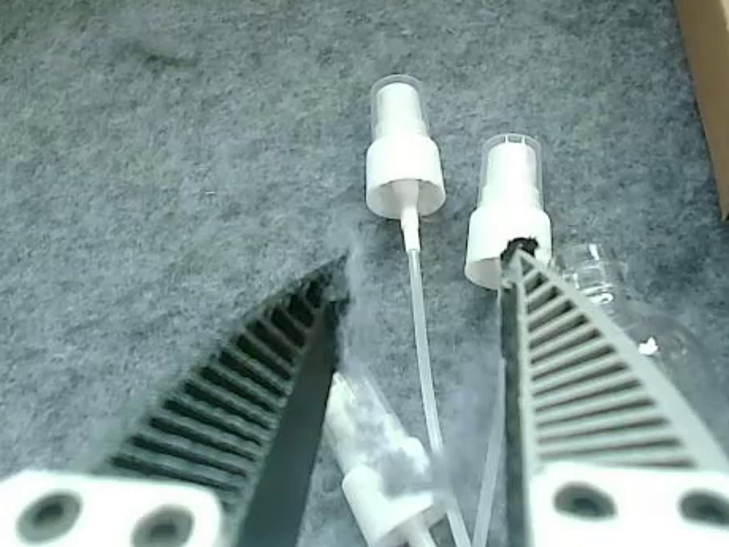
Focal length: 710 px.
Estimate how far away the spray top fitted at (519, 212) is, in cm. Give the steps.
Real size ≈ 1.8 cm
Edges: (477, 208), (545, 215)
Size in the image = sqrt((545 - 477)^2 + (215 - 208)^2) = 68 px
Depth = focal length * real size / size in the image = 710 * 1.8 / 68 = 18.8 cm
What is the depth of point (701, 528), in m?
0.071
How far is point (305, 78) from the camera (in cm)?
25.0
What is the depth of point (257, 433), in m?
0.093
